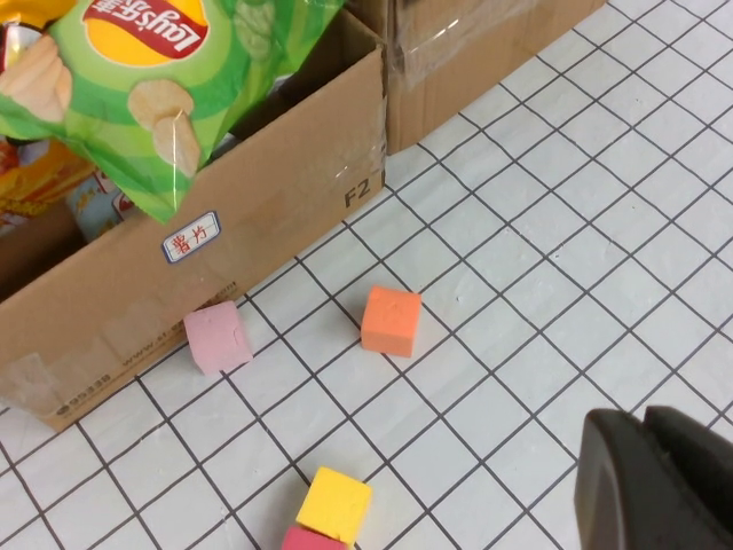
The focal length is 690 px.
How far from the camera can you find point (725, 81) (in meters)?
0.605

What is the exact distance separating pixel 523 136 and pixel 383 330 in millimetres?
231

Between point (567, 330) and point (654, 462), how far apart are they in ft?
1.378

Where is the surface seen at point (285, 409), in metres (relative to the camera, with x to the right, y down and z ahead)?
(-0.053, 0.087, 0.480)

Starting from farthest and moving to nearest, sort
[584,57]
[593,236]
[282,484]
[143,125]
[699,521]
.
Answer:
[584,57] → [593,236] → [282,484] → [143,125] → [699,521]

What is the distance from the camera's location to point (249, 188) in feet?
1.388

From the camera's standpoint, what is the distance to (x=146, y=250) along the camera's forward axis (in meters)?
0.396

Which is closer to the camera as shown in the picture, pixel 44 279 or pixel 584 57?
pixel 44 279

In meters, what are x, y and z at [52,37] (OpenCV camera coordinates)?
(-0.166, -0.132, 0.373)

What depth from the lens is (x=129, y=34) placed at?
1.206ft

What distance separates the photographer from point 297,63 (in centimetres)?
42.4

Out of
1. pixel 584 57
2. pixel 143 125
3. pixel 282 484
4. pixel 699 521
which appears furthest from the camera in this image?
pixel 584 57

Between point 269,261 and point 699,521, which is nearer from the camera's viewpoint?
point 699,521

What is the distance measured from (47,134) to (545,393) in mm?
349

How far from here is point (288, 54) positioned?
1.377ft

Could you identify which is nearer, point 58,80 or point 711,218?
point 58,80

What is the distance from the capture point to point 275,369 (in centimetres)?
49.4

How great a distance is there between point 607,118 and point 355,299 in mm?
272

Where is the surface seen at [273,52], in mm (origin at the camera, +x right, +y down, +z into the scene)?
(-53, -138, 412)

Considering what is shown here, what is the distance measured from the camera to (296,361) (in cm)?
49.6

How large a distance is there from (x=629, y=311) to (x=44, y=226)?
0.425 meters

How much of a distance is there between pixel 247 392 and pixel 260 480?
0.062 meters

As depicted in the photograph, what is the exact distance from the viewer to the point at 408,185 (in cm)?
56.7
